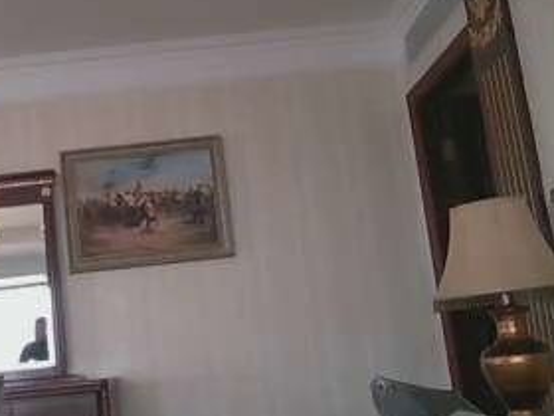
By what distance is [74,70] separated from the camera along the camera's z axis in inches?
144.03

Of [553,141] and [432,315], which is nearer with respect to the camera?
[553,141]

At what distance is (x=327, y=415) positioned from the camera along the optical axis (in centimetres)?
350.0

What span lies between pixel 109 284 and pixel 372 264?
3.957 ft

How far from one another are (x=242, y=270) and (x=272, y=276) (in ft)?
0.45

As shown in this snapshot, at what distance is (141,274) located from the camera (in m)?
3.51

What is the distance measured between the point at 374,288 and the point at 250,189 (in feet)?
2.37

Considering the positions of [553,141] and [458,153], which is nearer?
[553,141]

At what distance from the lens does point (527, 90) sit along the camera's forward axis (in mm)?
2659

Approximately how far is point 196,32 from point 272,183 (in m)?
0.79

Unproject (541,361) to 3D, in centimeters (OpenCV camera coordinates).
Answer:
(73.8, 43.7, 233.4)

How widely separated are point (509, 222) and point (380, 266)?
1.29 m

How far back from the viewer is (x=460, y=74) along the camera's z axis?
327.8 cm

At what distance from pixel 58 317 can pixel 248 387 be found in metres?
0.91

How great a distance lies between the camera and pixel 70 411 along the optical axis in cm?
293.7

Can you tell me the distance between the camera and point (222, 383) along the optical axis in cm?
346.8

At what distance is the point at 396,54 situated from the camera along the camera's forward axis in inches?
151.58

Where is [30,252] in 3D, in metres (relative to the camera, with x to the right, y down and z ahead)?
(-1.125, 0.206, 3.436)

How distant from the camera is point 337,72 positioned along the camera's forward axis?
12.534ft

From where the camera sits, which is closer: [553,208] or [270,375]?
[553,208]

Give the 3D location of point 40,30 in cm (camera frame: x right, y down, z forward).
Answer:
(-104.8, -78.9, 334.3)
